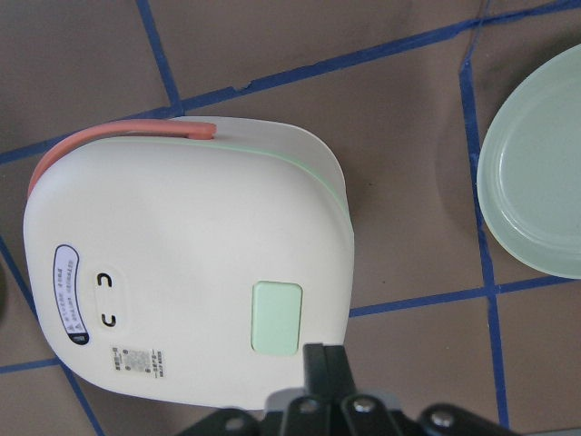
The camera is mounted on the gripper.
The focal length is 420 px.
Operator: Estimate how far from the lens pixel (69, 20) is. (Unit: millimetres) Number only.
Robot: 355
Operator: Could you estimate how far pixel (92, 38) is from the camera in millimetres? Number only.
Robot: 358
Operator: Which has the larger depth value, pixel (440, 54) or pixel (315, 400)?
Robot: pixel (440, 54)
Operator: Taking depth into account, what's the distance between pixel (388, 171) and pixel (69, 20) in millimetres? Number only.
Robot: 303
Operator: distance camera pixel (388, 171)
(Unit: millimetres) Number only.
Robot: 373
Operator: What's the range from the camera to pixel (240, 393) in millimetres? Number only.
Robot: 244
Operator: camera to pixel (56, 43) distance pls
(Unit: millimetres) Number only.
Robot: 363
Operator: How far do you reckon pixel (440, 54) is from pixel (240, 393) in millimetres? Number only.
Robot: 290
